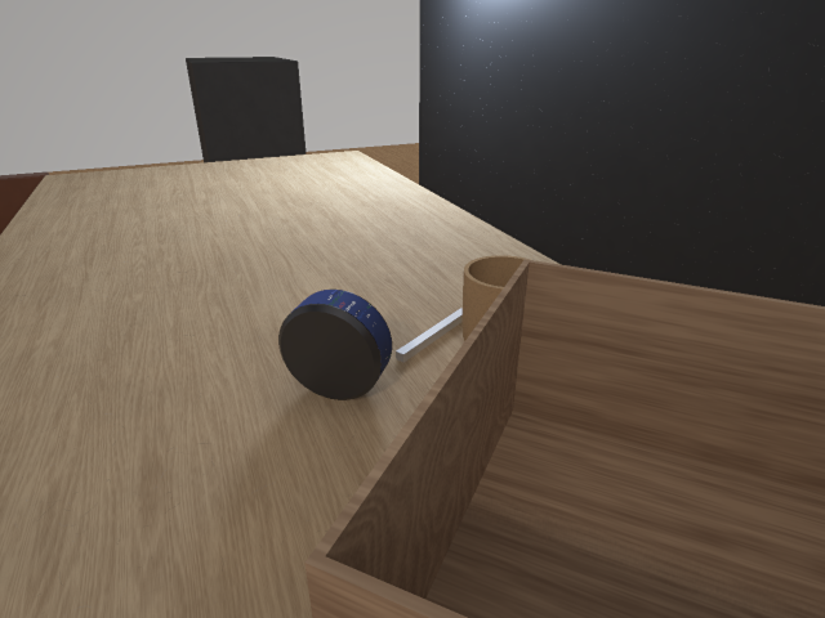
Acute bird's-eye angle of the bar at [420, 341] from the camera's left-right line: 52°
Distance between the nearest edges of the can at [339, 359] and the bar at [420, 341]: 4 centimetres
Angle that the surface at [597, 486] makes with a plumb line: 90°
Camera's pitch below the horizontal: 27°
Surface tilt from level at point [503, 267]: 90°
